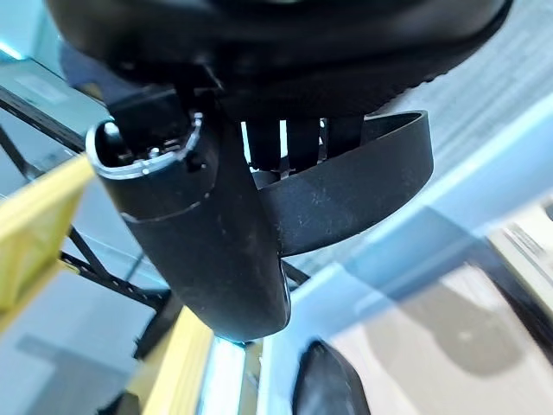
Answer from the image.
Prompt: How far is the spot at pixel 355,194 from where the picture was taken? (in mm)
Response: That's 86 mm.

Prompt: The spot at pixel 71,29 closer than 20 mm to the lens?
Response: no

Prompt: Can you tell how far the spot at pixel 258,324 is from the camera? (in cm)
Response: About 9.3 cm from the camera.

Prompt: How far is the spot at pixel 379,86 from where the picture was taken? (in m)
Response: Somewhere near 0.062 m.

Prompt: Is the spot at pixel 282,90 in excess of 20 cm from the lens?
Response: no

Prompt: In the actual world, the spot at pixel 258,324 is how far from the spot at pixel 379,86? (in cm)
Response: The distance is about 8.2 cm.

